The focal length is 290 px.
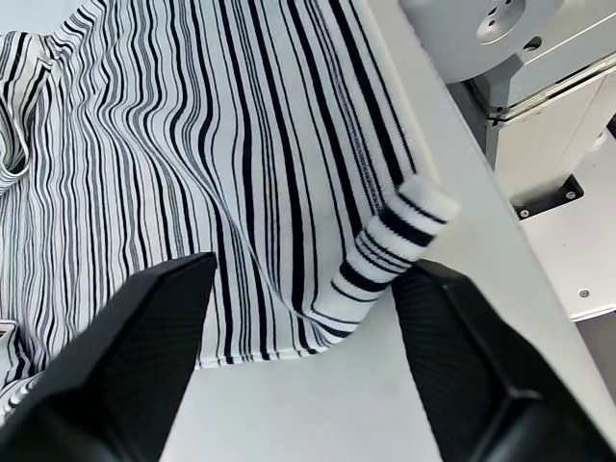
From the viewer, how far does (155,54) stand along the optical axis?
18.5cm

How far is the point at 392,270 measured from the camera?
8.3 cm

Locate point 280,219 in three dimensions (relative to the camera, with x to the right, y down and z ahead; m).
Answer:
(-0.011, -0.011, 0.117)

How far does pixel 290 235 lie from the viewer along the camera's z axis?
4.50 inches

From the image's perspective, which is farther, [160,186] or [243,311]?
[160,186]

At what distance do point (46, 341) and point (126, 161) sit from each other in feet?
0.445

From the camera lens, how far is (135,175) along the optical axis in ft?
0.577

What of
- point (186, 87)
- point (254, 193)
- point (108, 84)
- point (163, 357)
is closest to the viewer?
point (163, 357)

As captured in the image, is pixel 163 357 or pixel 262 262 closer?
pixel 163 357

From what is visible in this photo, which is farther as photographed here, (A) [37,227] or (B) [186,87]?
(A) [37,227]

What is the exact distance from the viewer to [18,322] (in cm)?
22.1

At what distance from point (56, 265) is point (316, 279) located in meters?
0.208

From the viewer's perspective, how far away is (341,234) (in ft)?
0.341

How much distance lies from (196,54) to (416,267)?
17.0 cm

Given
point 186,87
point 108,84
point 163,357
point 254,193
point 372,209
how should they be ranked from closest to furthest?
point 163,357 → point 372,209 → point 254,193 → point 186,87 → point 108,84

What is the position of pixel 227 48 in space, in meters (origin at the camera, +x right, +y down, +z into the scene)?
(-0.042, -0.104, 0.153)

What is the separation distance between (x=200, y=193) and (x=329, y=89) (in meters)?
0.079

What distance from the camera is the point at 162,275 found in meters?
0.070

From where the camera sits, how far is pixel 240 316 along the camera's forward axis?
0.126 m

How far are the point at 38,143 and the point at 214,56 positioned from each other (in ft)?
0.699

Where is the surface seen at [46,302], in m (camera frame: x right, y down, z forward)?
(-0.186, 0.040, 0.206)

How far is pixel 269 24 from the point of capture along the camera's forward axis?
13.9cm
